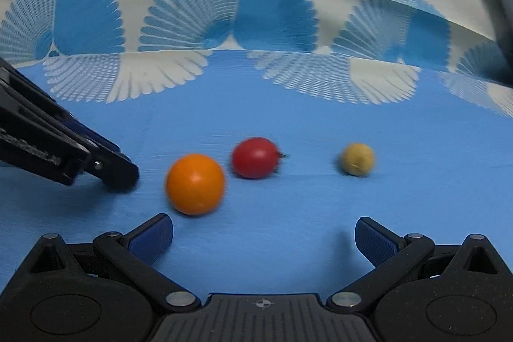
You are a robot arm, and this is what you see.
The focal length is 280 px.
(1) If the camera photo were rotated 180 degrees, which side of the red fruit near [255, 157] would the yellow fruit near [356, 158] appear on: left or right?
A) left
B) right
Solution: A
(2) Which side of the red fruit near [255, 157] is the yellow fruit near [356, 158] not on, right or left?
A) left
B) right
Solution: A
